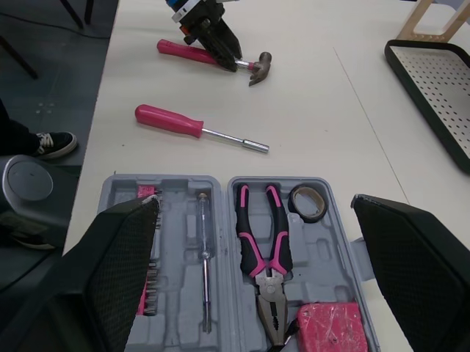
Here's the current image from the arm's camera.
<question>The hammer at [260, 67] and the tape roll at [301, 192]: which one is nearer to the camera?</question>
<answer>tape roll</answer>
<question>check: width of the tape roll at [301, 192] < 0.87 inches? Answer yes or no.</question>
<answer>No.</answer>
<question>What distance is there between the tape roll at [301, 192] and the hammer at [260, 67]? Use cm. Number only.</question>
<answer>21.8</answer>
